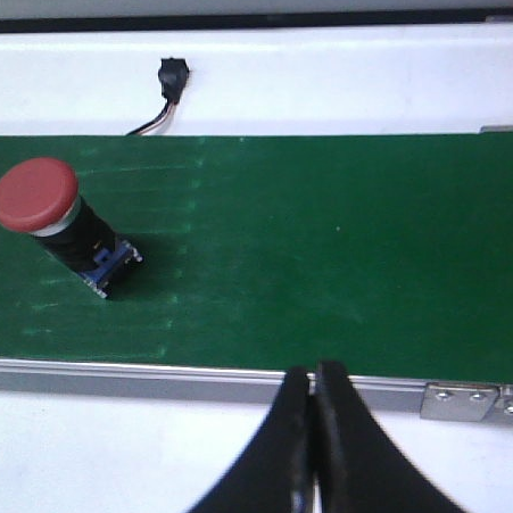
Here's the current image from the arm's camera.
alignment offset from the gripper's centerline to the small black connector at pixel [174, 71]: 0.12 meters to the left; 0.05 meters up
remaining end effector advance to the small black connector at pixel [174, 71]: 0.38 meters
